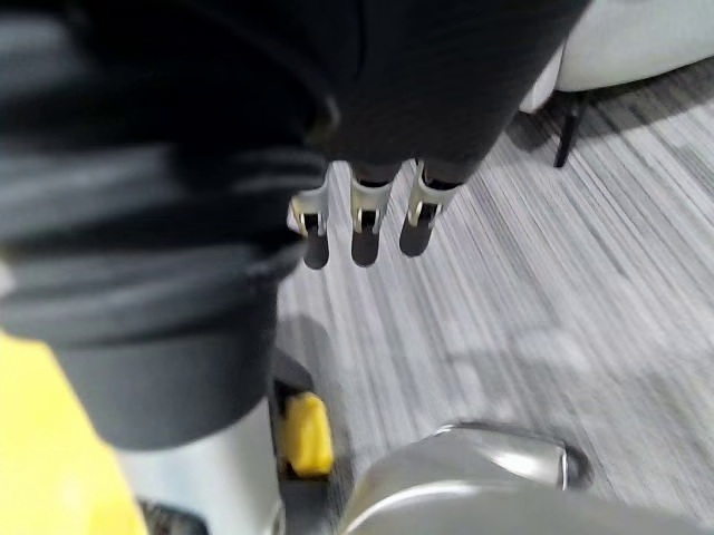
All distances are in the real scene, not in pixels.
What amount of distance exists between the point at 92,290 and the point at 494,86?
0.242ft

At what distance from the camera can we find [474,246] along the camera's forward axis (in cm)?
63.6

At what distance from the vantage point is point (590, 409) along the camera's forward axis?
0.479 metres

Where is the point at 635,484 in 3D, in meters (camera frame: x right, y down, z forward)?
(0.374, 0.264, 0.430)

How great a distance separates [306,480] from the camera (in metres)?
0.507

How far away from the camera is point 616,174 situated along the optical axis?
0.588 metres

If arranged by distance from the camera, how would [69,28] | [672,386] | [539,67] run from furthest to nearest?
1. [672,386]
2. [539,67]
3. [69,28]

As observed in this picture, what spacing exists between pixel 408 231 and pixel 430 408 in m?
0.462

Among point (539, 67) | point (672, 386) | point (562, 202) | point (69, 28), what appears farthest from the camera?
point (562, 202)

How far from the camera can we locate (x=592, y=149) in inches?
24.42

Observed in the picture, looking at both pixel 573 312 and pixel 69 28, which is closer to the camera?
pixel 69 28

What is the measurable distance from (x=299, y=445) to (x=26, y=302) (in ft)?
1.791

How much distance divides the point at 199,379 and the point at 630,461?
0.600 meters

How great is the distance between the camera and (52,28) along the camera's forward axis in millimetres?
35

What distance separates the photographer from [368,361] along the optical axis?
624mm

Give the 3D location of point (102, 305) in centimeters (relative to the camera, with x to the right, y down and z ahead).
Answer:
(-3.2, 0.3, 4.4)

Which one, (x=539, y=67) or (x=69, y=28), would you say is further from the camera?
(x=539, y=67)

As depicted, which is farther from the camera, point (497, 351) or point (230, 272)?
point (497, 351)

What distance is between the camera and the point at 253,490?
0.206 feet

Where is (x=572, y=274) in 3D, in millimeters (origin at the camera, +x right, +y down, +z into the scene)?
(371, -11, 554)

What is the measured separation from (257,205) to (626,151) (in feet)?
2.559

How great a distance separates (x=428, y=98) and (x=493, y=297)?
579 mm

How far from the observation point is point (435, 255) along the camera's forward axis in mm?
658
